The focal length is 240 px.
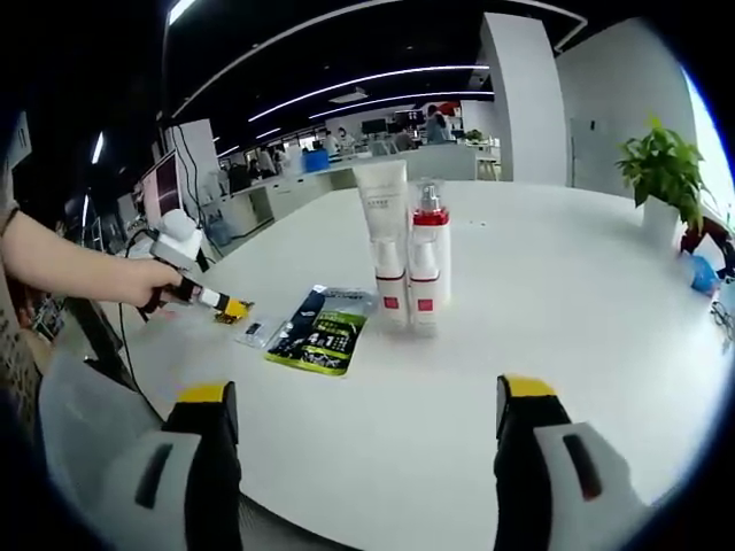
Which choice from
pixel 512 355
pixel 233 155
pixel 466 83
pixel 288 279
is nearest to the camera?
pixel 512 355

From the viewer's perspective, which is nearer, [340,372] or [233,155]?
[340,372]

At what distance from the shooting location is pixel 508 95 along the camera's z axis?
1586mm

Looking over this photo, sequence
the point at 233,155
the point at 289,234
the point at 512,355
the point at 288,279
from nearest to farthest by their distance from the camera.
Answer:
1. the point at 512,355
2. the point at 288,279
3. the point at 289,234
4. the point at 233,155

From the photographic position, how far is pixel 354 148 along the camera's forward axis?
15.395 feet

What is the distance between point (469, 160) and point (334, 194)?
698mm

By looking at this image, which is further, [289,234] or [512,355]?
[289,234]

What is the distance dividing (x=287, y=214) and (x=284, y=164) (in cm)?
66.8

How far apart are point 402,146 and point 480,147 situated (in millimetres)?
1725

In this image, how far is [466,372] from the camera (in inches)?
8.38

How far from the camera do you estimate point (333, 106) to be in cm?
487.3

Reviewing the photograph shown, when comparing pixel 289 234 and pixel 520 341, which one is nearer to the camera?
pixel 520 341

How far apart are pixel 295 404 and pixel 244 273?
1.297 ft

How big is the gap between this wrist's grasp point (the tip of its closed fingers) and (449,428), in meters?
0.10

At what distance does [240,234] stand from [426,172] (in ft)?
10.45

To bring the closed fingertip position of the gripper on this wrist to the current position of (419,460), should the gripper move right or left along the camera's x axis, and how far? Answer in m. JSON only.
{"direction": "right", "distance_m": 0.032}

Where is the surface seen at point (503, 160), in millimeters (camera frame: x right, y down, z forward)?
(1616, -1342, 2264)

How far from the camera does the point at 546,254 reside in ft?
1.18

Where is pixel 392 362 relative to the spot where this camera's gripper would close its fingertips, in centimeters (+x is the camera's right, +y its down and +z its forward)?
(1.7, 3.9, 11.9)

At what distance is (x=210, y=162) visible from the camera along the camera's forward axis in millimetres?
3570

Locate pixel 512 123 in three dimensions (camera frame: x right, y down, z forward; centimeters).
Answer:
(148.5, -152.7, 174.4)

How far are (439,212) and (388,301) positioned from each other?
107mm

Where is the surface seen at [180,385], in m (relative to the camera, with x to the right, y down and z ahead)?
(-0.264, 0.158, 0.242)

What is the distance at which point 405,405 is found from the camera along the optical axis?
197 mm

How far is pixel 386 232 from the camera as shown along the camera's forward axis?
0.27m

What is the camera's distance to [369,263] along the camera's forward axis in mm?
446

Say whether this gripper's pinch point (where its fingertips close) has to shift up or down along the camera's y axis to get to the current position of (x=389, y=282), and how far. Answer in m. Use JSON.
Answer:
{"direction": "up", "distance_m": 0.047}
